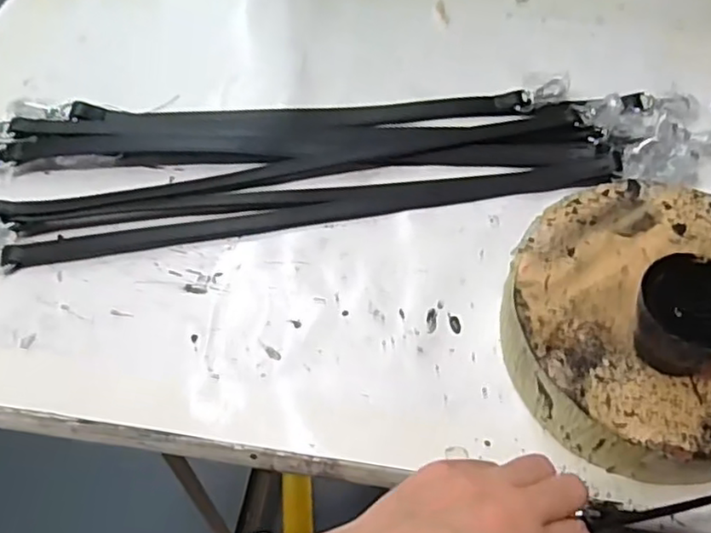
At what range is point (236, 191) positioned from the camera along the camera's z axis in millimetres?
521

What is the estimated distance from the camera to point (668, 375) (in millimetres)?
364

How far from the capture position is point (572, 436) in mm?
382

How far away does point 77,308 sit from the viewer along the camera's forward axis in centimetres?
46.5

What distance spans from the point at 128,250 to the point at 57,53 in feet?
0.753

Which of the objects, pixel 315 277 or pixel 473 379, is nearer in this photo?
pixel 473 379

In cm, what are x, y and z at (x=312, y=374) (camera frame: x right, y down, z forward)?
(-2.6, 7.1, 42.9)

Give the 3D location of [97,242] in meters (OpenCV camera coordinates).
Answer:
(-0.185, -0.016, 0.497)

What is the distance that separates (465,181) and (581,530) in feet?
0.983

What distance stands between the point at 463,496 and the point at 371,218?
266mm

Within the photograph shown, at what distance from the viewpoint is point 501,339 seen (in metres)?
0.439

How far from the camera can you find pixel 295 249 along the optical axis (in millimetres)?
491

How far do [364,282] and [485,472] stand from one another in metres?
0.200

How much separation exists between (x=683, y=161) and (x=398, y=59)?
0.266 metres

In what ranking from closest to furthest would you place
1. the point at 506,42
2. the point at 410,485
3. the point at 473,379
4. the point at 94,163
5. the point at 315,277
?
the point at 410,485 → the point at 473,379 → the point at 315,277 → the point at 94,163 → the point at 506,42

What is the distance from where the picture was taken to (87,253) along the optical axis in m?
0.492

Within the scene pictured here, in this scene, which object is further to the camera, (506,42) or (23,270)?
(506,42)

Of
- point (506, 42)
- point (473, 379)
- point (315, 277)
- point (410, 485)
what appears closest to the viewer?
point (410, 485)

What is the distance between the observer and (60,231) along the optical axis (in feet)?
1.638

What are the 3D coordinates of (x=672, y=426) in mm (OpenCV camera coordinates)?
(178, 90, 346)

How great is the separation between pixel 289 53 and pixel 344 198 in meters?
0.189

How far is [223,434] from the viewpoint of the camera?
41.0cm

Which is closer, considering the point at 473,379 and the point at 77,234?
the point at 473,379
